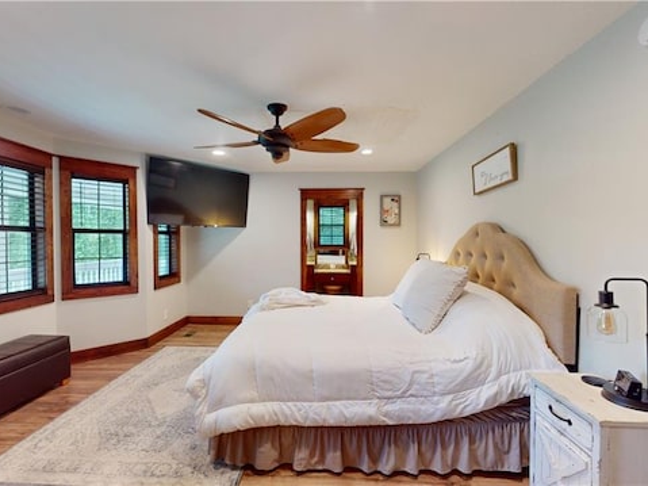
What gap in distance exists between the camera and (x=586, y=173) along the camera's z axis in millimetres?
1829

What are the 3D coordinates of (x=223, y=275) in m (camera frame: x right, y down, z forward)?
(-1.56, 0.50, 5.37)

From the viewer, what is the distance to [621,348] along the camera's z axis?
164 cm

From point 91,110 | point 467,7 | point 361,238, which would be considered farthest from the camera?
point 361,238

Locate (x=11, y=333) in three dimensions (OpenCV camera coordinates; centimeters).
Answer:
(-278, 81, 302)

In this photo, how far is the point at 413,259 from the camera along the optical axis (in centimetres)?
531

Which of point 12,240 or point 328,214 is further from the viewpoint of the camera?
point 328,214

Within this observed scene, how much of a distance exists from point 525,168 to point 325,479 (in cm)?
226

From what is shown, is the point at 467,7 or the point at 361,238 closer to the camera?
the point at 467,7

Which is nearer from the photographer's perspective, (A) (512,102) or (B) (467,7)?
(B) (467,7)

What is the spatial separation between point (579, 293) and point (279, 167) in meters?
3.94

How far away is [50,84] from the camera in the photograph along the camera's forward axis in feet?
7.44

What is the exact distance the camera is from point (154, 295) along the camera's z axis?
440 centimetres

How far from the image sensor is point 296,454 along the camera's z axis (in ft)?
6.32

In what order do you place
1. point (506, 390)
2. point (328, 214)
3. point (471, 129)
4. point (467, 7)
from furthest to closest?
point (328, 214), point (471, 129), point (506, 390), point (467, 7)

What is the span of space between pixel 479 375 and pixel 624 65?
5.17 ft

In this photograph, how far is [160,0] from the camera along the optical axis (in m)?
1.47

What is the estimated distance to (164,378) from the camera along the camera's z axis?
3223 millimetres

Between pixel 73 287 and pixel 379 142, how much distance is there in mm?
3591

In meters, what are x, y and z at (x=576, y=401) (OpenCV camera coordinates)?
(0.97, 0.61, 1.38)

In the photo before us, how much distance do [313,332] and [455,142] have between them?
256 cm

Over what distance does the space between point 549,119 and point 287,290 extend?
7.81 ft

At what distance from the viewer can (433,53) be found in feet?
6.29
